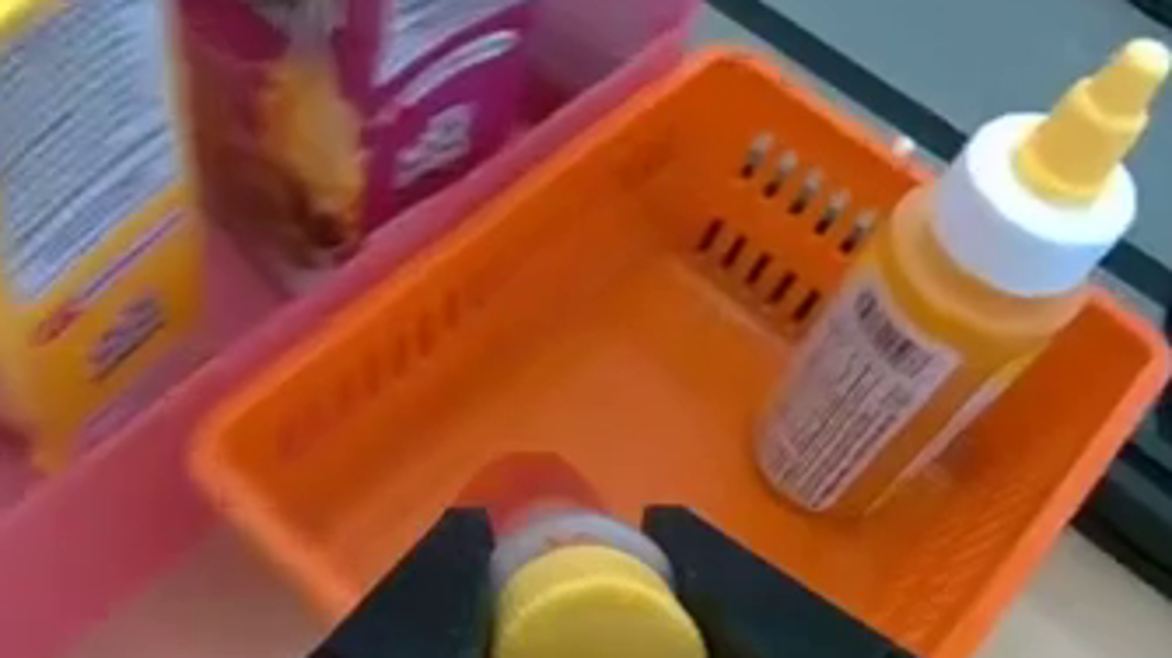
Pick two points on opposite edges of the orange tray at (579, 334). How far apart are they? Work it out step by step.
Actual size ≈ 11.1 cm
Edges: (423, 254), (980, 636)
Size in the image = √((980 − 423)² + (636 − 254)²) = 675 px
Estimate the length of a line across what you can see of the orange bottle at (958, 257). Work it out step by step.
Actual size ≈ 3.2 cm
Edges: (901, 203), (1046, 340)
Size in the image = √((1046 − 901)² + (340 − 203)²) = 199 px
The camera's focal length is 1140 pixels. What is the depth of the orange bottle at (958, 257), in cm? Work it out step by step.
Depth = focal length × actual size / size in the image = 1140 × 3.2 / 199 = 18.3 cm
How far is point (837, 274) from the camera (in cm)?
25.1
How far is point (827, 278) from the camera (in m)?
0.254
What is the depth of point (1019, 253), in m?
0.172
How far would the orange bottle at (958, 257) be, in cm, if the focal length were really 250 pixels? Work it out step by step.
Depth = focal length × actual size / size in the image = 250 × 3.2 / 199 = 4.0 cm
